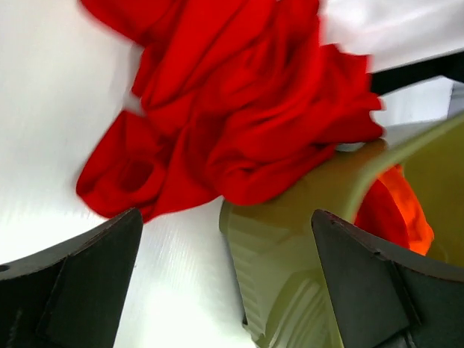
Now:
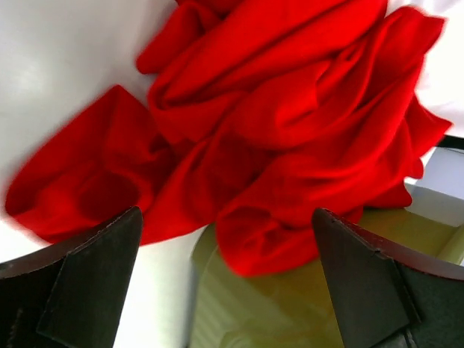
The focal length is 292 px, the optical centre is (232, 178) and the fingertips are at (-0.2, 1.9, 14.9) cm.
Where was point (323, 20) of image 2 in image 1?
[233, 24]
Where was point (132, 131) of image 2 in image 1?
[140, 134]
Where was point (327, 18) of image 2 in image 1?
[235, 22]
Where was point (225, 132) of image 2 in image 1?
[197, 115]
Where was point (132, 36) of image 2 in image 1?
[125, 79]
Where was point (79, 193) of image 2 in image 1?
[119, 180]
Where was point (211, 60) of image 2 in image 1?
[171, 72]
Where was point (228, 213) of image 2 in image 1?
[211, 163]
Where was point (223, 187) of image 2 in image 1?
[208, 150]
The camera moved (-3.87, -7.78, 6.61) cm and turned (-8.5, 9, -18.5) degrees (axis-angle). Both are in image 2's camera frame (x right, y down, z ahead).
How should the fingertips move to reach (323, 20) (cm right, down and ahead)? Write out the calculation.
Match in image 1: (233, 24)
Lens distortion: small
With the camera's turn undone = (233, 24) rotated by (8.5, -9, 18.5) degrees = (247, -34)
Parallax in x = 247 - 323 = -76 px
Pixels from centre = 247 - 232 = 15 px
Depth = (focal length * move right - pixels from centre * move ahead) / parallax = (292 * (-3.87) - 15 * 6.61) / (-76) = (-1130.04 - 99.15) / (-76) = -1229.19 / (-76) = 16.2 cm
Right of the camera = (x - centre x) * depth / focal length = (323 - 232) * 16.2 / 292 = 5.0 cm
Down from the camera = (y - centre y) * depth / focal length = (20 - 178) * 16.2 / 292 = -8.8 cm
From the fingertips = (right, down, depth) - fingertips = (5.0, -8.8, 16.2) - (-0.2, 1.9, 14.9) = (5.2, -10.7, 1.3) cm
If I closed now, would that point be between the fingertips? no
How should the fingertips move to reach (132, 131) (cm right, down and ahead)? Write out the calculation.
Match in image 1: (140, 134)
Lens distortion: small
With the camera's turn undone = (140, 134) rotated by (8.5, -9, 18.5) degrees = (111, 47)
Parallax in y = 47 - 131 = -84 px
Pixels from centre = 47 - 178 = -131 px
Depth = (focal length * move down - pixels from centre * move ahead) / parallax = (292 * (-7.78) - (-131) * 6.61) / (-84) = (-2271.76 - (-865.91)) / (-84) = -1405.85 / (-84) = 16.7 cm
Right of the camera = (x - centre x) * depth / focal length = (132 - 232) * 16.7 / 292 = -5.7 cm
Down from the camera = (y - centre y) * depth / focal length = (131 - 178) * 16.7 / 292 = -2.7 cm
From the fingertips = (right, down, depth) - fingertips = (-5.7, -2.7, 16.7) - (-0.2, 1.9, 14.9) = (-5.5, -4.6, 1.8) cm
If I closed now, would that point be between the fingertips? no
